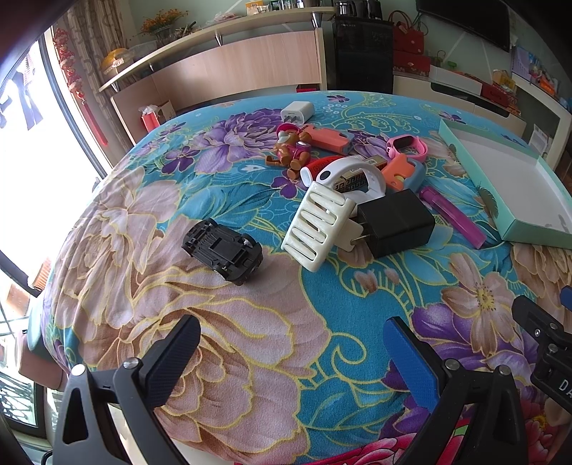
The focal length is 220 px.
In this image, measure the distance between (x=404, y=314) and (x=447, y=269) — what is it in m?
0.057

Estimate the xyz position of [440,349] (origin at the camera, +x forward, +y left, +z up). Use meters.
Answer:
(0.109, -0.099, -0.064)

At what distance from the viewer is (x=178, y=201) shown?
0.225m

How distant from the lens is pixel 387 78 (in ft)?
2.890

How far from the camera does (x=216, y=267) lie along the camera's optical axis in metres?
0.139

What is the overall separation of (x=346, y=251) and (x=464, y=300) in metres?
0.103

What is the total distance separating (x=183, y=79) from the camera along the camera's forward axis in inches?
41.58

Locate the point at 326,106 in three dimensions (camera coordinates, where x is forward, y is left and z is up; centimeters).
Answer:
(33.1, -6.6, 26.4)

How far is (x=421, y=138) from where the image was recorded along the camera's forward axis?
25.6 centimetres

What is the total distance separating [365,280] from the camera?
14.7 centimetres

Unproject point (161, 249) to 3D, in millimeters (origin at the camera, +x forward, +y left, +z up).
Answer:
(189, 127, 2)

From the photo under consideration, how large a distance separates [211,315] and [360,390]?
113 millimetres

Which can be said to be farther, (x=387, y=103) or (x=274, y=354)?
(x=387, y=103)

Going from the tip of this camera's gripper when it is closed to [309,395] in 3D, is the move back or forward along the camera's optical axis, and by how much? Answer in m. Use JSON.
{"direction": "back", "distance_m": 0.021}

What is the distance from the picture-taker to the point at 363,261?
0.515 ft

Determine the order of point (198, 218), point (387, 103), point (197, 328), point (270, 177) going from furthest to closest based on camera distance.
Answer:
point (387, 103) > point (270, 177) > point (198, 218) > point (197, 328)

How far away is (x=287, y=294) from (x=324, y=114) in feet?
1.045

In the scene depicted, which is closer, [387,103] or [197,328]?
[197,328]

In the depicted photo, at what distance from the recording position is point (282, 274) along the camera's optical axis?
158mm

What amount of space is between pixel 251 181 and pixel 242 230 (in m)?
0.069

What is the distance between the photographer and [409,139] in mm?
234

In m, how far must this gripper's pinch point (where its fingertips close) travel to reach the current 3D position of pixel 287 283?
0.026

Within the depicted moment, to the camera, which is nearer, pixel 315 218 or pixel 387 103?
pixel 315 218

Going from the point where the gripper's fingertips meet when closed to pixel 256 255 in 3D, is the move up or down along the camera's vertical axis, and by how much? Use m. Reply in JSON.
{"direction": "up", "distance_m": 0.032}

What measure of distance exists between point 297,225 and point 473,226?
6.46 inches

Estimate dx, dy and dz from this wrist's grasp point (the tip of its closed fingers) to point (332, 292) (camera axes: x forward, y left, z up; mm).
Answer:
(15, -29, 7)

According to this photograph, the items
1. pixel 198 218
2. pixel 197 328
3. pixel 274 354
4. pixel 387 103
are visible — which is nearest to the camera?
pixel 197 328
